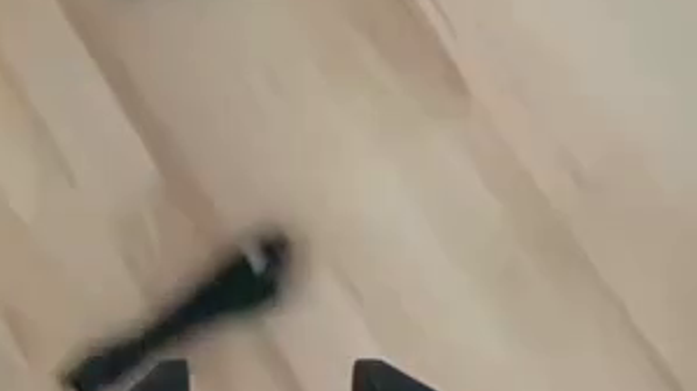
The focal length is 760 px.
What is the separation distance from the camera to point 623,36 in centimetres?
30.7

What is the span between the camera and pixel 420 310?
332mm

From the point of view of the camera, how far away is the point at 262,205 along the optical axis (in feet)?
1.163

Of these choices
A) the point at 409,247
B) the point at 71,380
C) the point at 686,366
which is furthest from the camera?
the point at 71,380

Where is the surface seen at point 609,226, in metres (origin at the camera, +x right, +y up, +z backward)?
(0.097, -0.013, -0.309)

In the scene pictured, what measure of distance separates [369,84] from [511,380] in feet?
0.452

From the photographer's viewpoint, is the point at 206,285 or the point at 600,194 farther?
the point at 206,285

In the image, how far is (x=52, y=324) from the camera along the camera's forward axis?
1.299ft

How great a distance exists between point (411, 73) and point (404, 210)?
58 millimetres

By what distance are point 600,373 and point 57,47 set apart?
0.305 meters

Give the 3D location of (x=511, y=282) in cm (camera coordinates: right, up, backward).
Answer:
(6.4, -3.6, -32.1)

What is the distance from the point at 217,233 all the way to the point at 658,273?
187mm

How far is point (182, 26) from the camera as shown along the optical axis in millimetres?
366

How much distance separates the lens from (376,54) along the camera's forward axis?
336 mm

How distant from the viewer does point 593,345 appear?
31.1cm

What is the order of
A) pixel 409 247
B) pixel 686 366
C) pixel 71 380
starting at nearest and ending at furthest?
pixel 686 366 < pixel 409 247 < pixel 71 380

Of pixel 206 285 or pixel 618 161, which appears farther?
pixel 206 285

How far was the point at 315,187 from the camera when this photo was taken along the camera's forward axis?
34.6cm

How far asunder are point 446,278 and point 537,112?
75mm

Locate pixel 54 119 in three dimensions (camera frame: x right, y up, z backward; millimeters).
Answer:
(-159, 42, -392)

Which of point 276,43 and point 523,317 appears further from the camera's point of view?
point 276,43

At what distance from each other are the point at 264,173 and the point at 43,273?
0.148 meters

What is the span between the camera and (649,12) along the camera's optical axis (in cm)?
30.5
